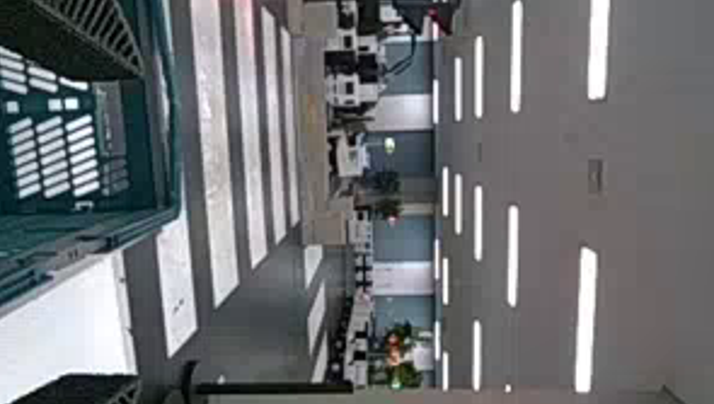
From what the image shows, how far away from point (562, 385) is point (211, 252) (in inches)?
134.53

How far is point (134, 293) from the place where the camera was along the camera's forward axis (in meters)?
2.207

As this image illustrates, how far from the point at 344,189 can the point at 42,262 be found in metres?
9.798

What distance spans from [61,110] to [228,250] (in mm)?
3227

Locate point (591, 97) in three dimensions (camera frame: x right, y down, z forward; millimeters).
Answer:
(1771, -785, 4074)

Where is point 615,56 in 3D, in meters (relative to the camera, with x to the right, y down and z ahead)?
(1.778, -0.998, 3.721)

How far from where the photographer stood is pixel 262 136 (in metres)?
4.659

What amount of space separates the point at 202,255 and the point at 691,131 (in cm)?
277.4

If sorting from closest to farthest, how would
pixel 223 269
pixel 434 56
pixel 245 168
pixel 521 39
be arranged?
pixel 223 269
pixel 245 168
pixel 521 39
pixel 434 56

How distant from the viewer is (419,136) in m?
13.018

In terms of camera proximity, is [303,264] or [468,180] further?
[468,180]

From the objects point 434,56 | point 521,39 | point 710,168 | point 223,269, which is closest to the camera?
point 710,168

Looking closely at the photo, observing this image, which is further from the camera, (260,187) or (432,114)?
(432,114)

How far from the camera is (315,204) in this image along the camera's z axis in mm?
7099

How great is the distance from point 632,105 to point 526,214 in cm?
262.0

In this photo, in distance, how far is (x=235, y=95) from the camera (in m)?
3.882

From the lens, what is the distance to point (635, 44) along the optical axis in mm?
3441

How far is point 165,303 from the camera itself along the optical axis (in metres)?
2.519

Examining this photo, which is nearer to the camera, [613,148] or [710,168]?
[710,168]

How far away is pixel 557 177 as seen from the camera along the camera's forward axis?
4900 millimetres

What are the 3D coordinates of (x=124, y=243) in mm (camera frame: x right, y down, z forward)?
(-155, 28, 342)

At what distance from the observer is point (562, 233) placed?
4.804 m

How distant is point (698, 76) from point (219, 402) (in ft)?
10.526
